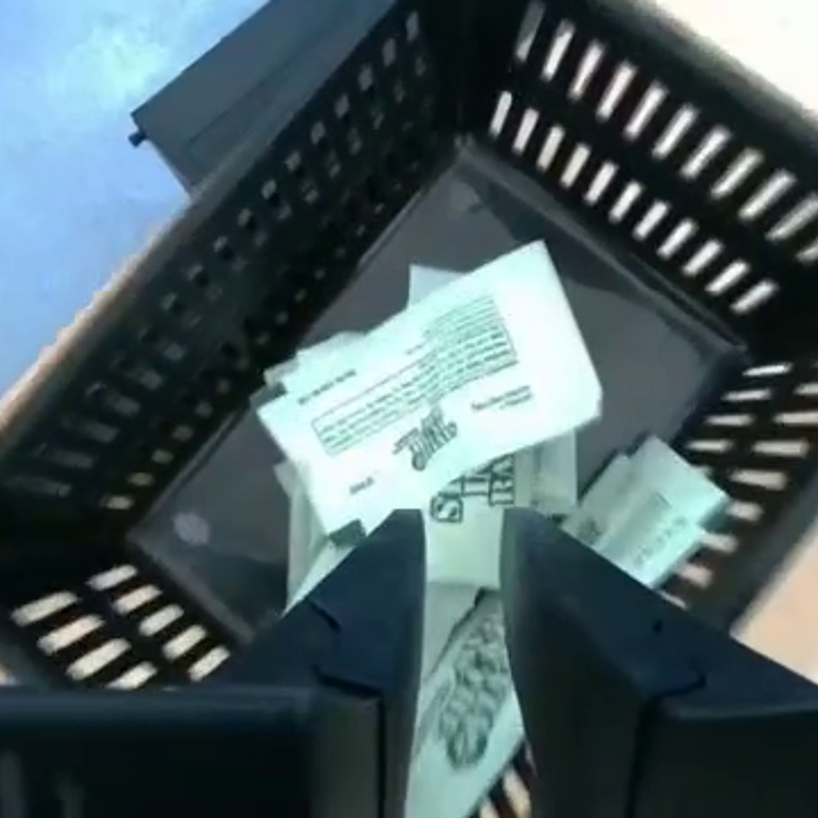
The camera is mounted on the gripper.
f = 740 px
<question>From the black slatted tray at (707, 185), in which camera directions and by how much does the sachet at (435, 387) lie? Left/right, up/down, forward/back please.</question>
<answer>2.1 inches left, 1.6 inches down, 0.0 inches back</answer>
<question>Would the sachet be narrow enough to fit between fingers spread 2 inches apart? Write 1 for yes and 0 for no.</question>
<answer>1</answer>
